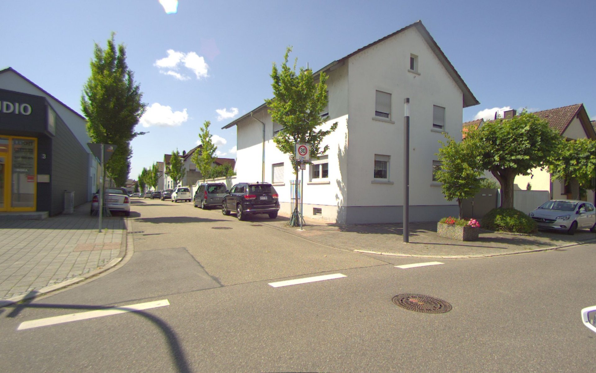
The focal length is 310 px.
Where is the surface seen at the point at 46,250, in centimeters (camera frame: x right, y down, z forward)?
(-605, 141, 727)

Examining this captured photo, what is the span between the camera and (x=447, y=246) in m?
9.56

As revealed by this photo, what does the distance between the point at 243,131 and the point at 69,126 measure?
16.8 meters

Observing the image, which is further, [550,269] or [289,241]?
[289,241]

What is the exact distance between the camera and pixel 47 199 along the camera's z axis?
40.5 feet

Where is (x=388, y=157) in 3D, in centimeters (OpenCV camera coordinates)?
(420, -142, 1454)

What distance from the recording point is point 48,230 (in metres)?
9.60

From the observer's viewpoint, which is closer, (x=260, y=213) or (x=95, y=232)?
(x=95, y=232)

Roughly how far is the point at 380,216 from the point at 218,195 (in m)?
11.7

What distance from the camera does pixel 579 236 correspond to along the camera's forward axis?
13.0 meters

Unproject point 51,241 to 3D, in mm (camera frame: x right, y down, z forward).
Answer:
(-6691, 1351, 8241)

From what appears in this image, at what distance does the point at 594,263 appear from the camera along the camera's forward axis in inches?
300

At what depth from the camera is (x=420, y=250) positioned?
8.79m

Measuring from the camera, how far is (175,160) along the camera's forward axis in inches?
1614

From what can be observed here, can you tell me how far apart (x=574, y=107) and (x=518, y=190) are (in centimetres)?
1033

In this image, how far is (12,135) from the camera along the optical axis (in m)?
11.7

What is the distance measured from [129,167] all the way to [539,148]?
202ft

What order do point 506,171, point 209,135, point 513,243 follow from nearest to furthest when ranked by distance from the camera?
point 513,243, point 506,171, point 209,135

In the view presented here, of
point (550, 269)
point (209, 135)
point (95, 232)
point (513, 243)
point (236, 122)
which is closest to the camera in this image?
point (550, 269)

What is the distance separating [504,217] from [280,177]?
11.5 meters

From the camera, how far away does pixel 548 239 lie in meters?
11.9

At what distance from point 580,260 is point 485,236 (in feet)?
13.7

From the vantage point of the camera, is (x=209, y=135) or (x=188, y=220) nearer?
(x=188, y=220)
